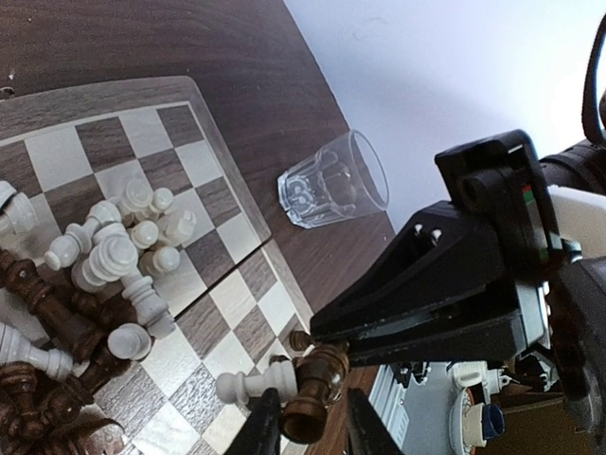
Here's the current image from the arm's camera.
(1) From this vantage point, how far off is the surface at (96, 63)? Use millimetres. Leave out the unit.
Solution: 168
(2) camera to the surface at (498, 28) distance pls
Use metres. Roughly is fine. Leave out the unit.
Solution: 0.43
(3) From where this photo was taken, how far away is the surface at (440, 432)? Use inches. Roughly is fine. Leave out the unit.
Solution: 22
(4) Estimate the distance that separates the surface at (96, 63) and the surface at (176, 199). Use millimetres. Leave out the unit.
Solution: 124
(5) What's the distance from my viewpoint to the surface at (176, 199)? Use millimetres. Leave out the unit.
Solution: 180
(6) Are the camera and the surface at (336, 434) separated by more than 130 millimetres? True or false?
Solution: true
